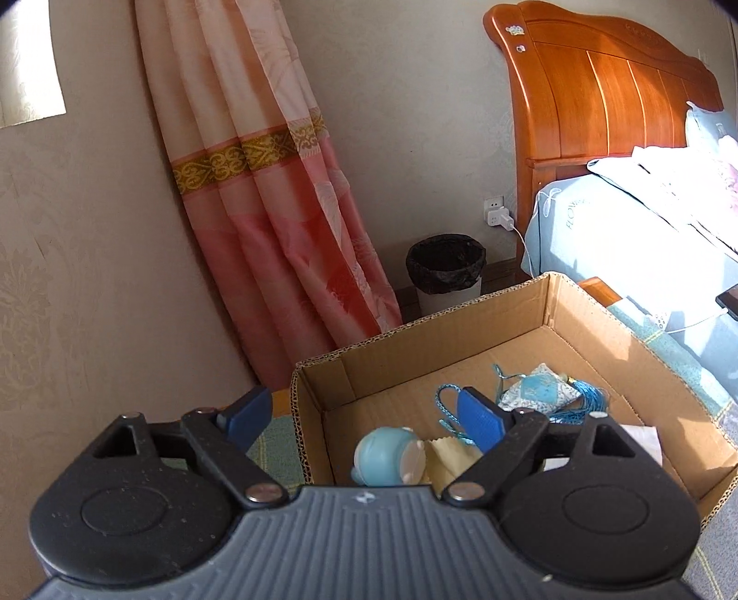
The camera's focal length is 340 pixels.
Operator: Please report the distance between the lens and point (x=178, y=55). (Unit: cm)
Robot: About 40.6 centimeters from the camera.
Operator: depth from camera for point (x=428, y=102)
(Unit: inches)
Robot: Point (x=428, y=102) sits about 35.7 inches away.
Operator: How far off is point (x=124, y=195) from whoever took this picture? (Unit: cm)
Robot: Maybe 35.9 centimeters.
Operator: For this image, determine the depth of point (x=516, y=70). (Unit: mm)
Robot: 758 millimeters from the camera.
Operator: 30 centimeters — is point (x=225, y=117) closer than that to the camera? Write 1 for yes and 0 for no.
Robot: 0
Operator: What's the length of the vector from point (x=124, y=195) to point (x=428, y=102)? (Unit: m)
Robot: The distance is about 0.895 meters.
